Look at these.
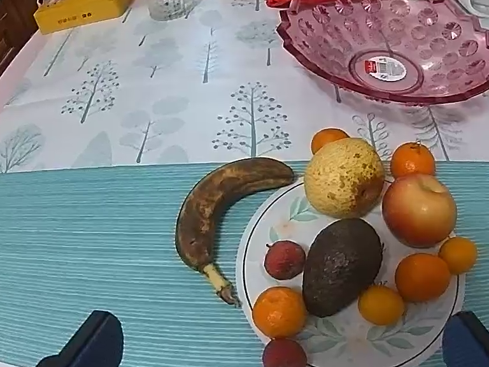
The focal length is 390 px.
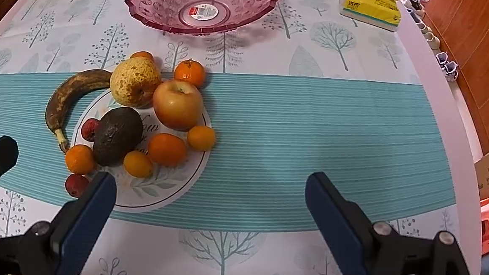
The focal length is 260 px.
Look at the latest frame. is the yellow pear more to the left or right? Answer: left
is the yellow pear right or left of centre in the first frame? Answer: right
